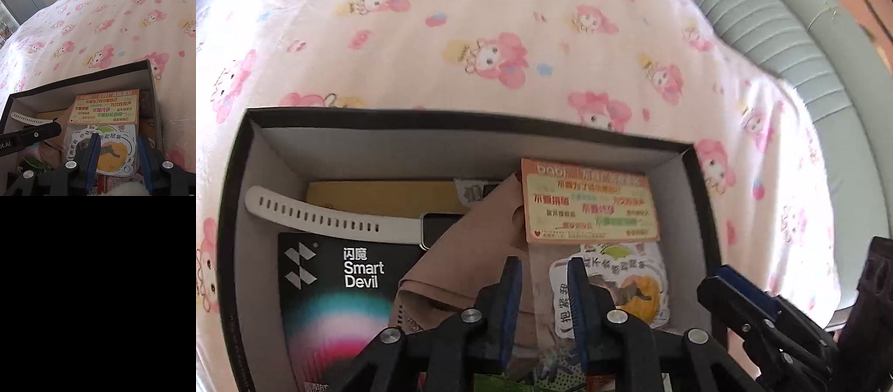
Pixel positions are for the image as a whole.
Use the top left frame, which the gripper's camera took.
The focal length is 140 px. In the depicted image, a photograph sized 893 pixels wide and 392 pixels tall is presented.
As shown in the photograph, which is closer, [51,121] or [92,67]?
[51,121]

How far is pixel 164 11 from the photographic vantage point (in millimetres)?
342

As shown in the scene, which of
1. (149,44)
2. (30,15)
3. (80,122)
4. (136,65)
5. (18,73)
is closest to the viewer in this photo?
(136,65)

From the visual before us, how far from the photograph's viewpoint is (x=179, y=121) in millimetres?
190

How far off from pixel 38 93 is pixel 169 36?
1.029 feet

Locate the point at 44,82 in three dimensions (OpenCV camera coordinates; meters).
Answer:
(-0.164, -0.047, 0.417)

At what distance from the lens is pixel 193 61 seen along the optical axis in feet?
0.746

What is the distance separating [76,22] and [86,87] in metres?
0.488

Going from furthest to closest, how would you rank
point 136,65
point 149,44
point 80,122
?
point 149,44 > point 80,122 > point 136,65

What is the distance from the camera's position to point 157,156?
0.078m

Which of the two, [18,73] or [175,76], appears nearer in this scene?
[175,76]

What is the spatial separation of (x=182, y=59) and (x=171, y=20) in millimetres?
149

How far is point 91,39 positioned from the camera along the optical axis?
43.4 cm

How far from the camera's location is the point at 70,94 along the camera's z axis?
24.4 cm

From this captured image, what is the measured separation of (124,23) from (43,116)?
1.150 ft

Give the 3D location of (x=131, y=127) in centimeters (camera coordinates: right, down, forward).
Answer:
(4.0, 3.7, 17.2)

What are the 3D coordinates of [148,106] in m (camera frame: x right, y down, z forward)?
(0.075, 0.012, 0.204)

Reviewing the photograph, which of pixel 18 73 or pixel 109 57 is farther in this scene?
pixel 18 73

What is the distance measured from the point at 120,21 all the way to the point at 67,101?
0.325 metres

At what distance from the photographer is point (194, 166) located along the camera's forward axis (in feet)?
0.473

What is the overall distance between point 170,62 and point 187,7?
8.67 inches

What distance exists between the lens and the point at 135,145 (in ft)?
0.526

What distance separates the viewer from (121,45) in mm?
350
